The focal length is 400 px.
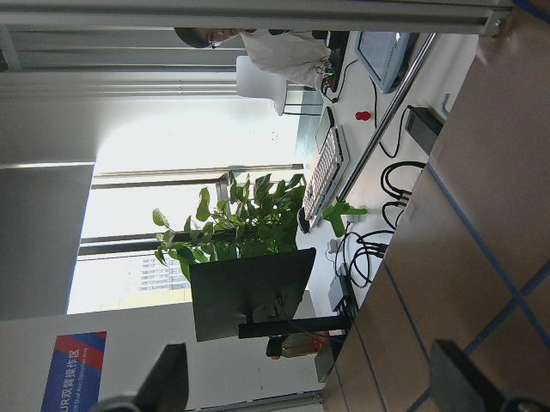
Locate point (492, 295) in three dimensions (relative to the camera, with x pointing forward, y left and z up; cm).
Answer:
(49.0, -26.5, -11.0)

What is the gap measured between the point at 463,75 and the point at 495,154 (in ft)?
0.708

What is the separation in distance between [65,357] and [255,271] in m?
1.954

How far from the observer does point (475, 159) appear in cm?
50.3

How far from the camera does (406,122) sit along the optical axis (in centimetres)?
74.4

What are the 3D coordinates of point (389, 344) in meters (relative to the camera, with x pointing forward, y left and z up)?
(0.776, -0.219, -0.270)

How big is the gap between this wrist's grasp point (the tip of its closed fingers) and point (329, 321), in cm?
105.0

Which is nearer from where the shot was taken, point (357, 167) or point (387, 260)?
point (387, 260)

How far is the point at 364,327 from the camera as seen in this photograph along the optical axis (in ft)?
2.917

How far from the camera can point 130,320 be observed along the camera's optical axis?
2.579 metres

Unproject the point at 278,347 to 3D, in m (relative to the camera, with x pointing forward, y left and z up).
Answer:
(1.354, -0.004, -0.479)

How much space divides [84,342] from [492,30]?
2.667 metres

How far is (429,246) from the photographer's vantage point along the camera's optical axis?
618 mm

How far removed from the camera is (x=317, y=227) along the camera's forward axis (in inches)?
57.10

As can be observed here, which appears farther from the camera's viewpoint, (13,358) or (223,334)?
(13,358)

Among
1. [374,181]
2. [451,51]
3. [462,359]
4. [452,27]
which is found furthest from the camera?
[374,181]

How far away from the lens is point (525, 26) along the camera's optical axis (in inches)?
16.19

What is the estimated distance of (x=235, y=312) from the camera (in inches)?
45.56

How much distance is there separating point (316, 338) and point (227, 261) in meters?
0.506

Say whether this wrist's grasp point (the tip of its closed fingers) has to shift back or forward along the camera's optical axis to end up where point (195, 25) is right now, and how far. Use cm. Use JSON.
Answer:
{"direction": "forward", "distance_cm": 21.9}

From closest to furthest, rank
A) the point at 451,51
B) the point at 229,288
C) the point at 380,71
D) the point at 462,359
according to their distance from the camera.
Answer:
the point at 462,359, the point at 451,51, the point at 380,71, the point at 229,288

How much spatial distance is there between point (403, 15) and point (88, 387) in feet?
8.302

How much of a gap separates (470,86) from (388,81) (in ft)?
1.068

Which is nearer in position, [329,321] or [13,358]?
[329,321]

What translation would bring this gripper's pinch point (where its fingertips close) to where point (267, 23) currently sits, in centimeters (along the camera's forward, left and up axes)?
(22.9, 2.1, 23.5)

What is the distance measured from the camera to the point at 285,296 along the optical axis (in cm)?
114.0

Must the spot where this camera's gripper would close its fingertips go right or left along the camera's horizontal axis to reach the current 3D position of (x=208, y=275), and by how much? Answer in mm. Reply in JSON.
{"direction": "left", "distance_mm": 180}
